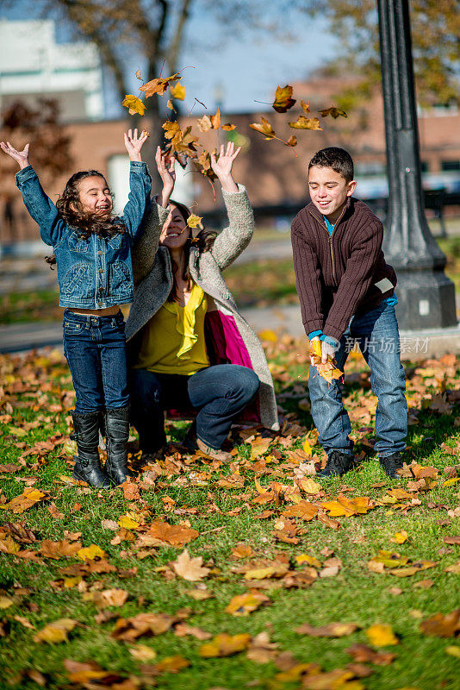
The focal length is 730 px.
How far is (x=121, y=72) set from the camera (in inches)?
854

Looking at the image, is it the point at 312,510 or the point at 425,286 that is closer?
the point at 312,510

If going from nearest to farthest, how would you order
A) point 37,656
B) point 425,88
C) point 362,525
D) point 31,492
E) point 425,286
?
point 37,656, point 362,525, point 31,492, point 425,286, point 425,88

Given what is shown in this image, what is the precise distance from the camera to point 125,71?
22078mm

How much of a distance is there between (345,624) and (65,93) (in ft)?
167

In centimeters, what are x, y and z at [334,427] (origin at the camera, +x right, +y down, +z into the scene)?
(58, 46, 405)

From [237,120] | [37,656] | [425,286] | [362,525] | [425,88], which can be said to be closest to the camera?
[37,656]

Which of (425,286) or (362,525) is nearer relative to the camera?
(362,525)

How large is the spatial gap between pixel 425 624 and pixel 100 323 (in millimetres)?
2289

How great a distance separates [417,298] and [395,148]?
142 centimetres

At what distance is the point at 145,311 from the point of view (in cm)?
434

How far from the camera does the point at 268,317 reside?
9742 millimetres

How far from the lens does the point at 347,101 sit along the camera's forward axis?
68.6 ft

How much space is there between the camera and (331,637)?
2.51 m

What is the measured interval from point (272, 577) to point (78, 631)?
2.64ft

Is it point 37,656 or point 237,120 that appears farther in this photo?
point 237,120

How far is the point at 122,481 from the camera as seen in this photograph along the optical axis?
13.7 ft

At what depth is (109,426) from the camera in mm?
4160

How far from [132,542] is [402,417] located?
1.57 metres

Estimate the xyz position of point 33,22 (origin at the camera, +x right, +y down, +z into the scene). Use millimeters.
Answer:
(-5754, -9405, 21375)

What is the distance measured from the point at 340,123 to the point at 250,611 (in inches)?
1365

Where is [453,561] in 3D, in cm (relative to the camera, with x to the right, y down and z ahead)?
(92, 89, 301)

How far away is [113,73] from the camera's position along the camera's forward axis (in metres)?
21.8
